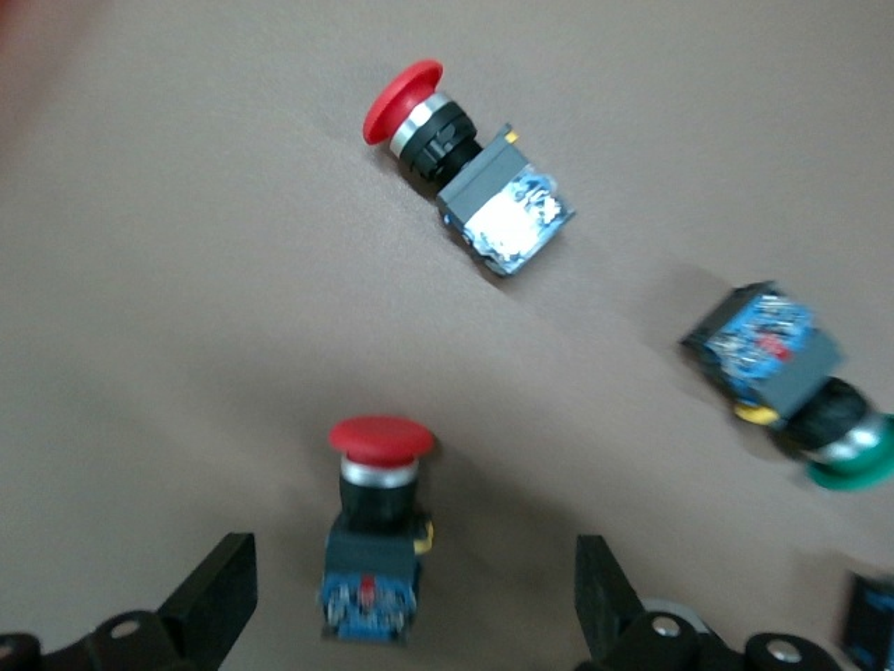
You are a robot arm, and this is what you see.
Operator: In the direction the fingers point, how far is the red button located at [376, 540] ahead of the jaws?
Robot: ~3.1 cm.
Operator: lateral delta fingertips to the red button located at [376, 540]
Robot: Left 1.7 cm.
